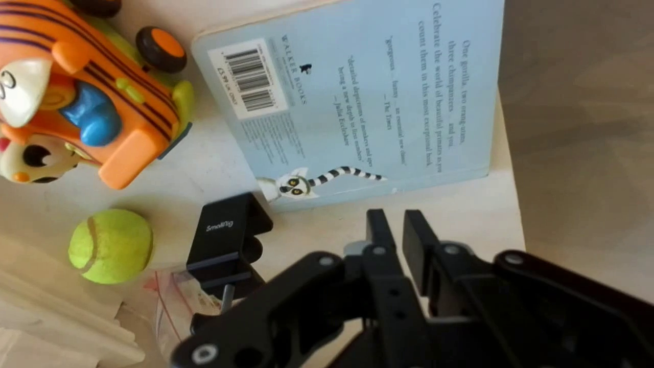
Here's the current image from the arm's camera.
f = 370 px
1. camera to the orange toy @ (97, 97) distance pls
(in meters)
0.196 meters
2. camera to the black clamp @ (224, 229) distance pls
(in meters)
0.309 meters
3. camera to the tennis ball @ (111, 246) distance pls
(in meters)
0.309 meters
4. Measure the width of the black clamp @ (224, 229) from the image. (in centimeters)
5.7 centimeters
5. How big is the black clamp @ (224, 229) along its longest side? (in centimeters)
8.9 centimeters
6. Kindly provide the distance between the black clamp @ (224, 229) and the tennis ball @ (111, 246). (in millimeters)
94 millimeters
